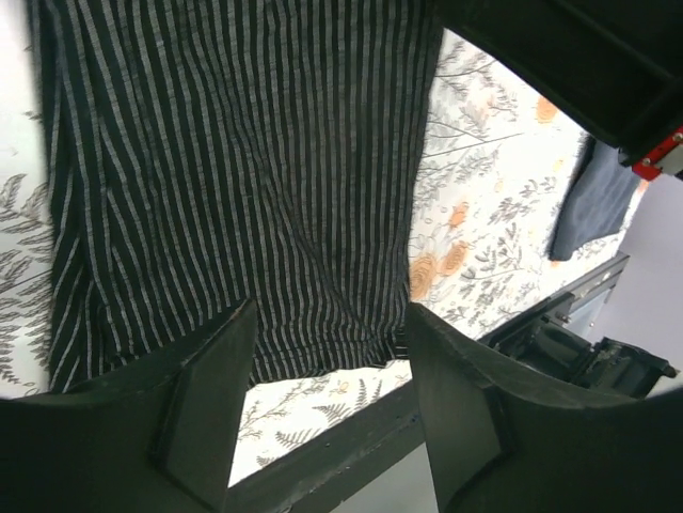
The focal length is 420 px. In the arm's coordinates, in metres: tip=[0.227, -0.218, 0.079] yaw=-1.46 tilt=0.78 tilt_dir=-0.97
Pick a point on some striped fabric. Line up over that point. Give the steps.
Striped fabric: at (233, 141)
Going straight down, the gripper lands at: (251, 254)
Offset right in the image ≈ -0.003 m
Offset up in the image ≈ 0.050 m
Image right, in the arm's axes = (cos(yaw), sin(yaw)) = (cos(-1.46), sin(-1.46)) = (0.111, -0.994)
Image up, in the arm's axes = (-sin(yaw), cos(yaw)) = (0.994, 0.111)
Move = offset right · image right + offset up · image up = -0.003 · (0.111, -0.994) + 0.050 · (0.994, 0.111) = (0.049, 0.009) m
Goal = tip + move = (0.227, -0.218) + (0.049, 0.009) = (0.276, -0.209) m
Distance to move = √(0.049² + 0.009²) = 0.050 m
Lined up to begin with (within 0.02 m)? 0.050 ≥ 0.02, so no
